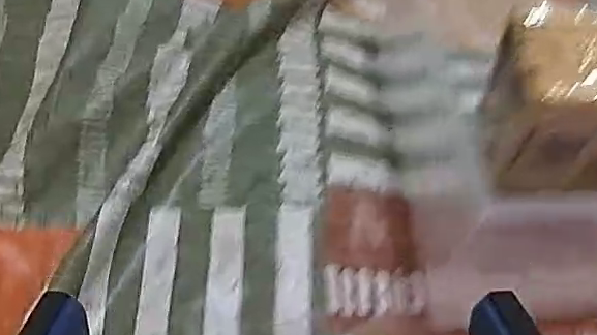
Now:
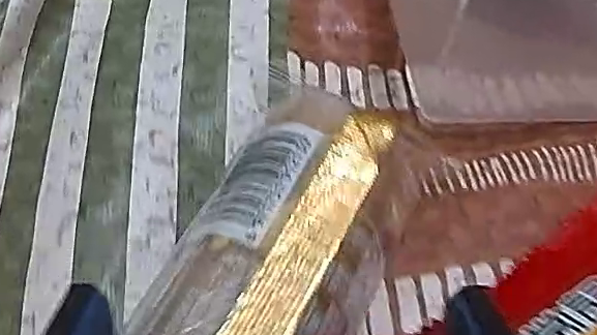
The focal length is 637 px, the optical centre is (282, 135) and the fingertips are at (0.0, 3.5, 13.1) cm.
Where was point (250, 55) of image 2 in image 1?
[295, 271]
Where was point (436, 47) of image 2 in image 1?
[449, 250]
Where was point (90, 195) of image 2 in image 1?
out of view
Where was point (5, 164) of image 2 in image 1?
out of view
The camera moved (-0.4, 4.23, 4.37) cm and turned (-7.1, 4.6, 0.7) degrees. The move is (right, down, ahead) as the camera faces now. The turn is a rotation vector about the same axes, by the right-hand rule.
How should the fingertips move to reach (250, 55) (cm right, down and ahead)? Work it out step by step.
Same point in image 1: (295, 271)
Lens distortion: small
Without the rotation = (295, 271) rotated by (7.1, -4.6, -0.7) degrees = (245, 190)
Disparity in y = 190 - 55 = 135 px
Pixels from centre = 190 - 135 = 55 px
Depth = (focal length · move down - pixels from centre · move ahead) / disparity = (637 · 4.23 - 55 · 4.37) / 135 = (2694.51 - 240.35) / 135 = 2454.16 / 135 = 18.2 cm
Right of the camera = (x - centre x) · depth / focal length = (250 - 282) · 18.2 / 637 = -0.9 cm
Down from the camera = (y - centre y) · depth / focal length = (55 - 135) · 18.2 / 637 = -2.3 cm
Offset = (right, down, depth) - fingertips = (-0.9, -2.3, 18.2) - (0.0, 3.5, 13.1) = (-0.9, -5.8, 5.1) cm
Between the fingers? no
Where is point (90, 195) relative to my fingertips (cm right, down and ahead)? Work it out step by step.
Same point in image 1: out of view, so can't triangulate
Estimated depth ≈ 15.2 cm
Right of the camera ≈ -4.8 cm
Down from the camera ≈ 1.5 cm
Offset = (right, down, depth) - fingertips = (-4.8, 1.5, 15.2) - (0.0, 3.5, 13.1) = (-4.8, -2.0, 2.1) cm
Between the fingers? no
